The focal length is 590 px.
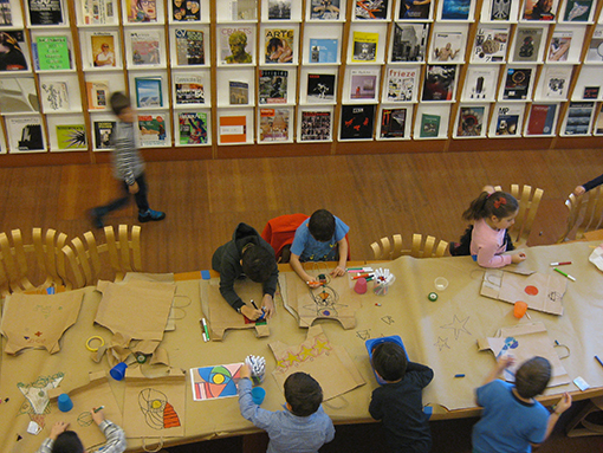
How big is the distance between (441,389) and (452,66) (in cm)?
367

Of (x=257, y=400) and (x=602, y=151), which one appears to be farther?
(x=602, y=151)

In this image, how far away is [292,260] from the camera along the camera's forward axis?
3589mm

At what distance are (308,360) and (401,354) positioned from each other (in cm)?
54

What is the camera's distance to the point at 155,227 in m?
5.10

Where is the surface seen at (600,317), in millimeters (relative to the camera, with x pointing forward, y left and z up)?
(3395, -1738, -530)

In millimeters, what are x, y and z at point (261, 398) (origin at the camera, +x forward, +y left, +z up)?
(2914, 197, -854)

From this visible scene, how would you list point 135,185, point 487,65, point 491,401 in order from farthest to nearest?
point 487,65
point 135,185
point 491,401

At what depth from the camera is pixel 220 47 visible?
530 centimetres

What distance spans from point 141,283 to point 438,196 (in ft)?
10.2

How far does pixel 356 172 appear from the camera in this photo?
18.9 ft

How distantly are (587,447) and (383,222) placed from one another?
238cm

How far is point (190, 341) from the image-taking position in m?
3.20

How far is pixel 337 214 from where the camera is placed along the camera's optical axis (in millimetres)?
5340

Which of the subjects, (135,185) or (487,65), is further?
(487,65)

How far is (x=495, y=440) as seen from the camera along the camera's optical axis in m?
2.88

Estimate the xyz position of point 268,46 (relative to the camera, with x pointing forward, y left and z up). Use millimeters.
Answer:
(5340, 293, 1621)

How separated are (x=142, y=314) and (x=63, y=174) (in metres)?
2.78

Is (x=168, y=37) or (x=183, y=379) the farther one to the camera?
(x=168, y=37)

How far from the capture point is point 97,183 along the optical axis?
5446 mm

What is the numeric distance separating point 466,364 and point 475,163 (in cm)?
329

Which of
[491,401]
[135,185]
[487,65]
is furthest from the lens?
[487,65]

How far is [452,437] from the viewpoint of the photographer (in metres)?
3.68
